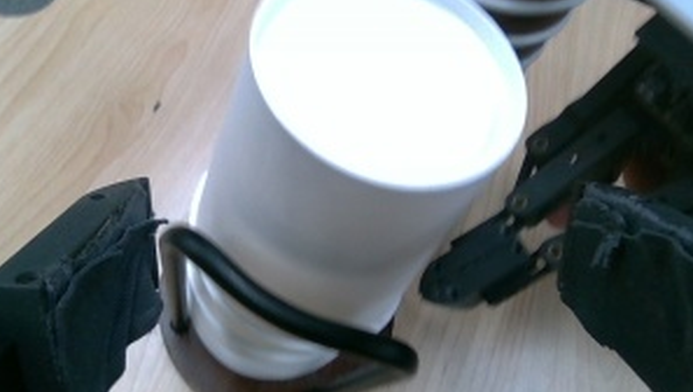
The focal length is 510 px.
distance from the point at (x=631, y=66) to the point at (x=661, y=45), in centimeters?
1.1 centimeters.
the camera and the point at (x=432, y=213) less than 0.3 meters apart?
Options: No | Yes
Yes
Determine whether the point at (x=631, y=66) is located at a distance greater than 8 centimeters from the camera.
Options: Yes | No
Yes
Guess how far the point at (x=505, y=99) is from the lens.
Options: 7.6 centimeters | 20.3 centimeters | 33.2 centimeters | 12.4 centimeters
12.4 centimeters
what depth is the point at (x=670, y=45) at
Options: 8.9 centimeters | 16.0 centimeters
16.0 centimeters
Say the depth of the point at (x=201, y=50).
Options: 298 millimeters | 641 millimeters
298 millimeters
